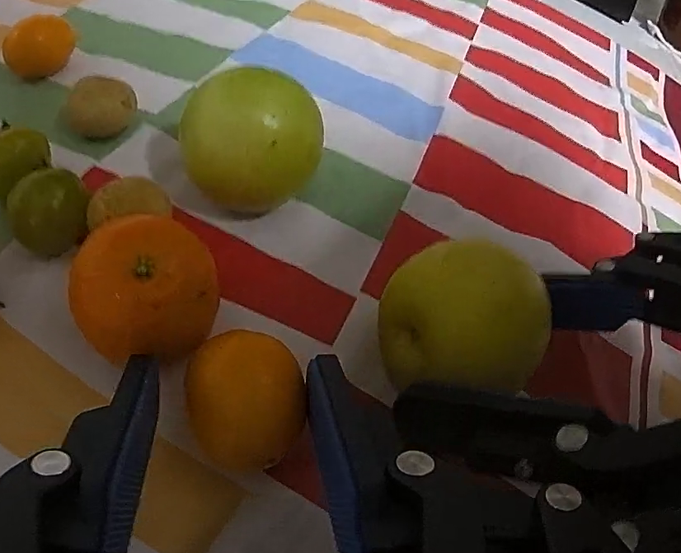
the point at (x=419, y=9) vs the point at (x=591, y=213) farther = the point at (x=419, y=9)
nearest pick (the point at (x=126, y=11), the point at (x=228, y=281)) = the point at (x=228, y=281)
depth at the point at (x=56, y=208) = 13.6 cm
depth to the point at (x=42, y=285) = 14.1 cm
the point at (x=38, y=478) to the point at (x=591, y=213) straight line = 24.9 cm
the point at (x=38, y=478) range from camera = 6.4 cm
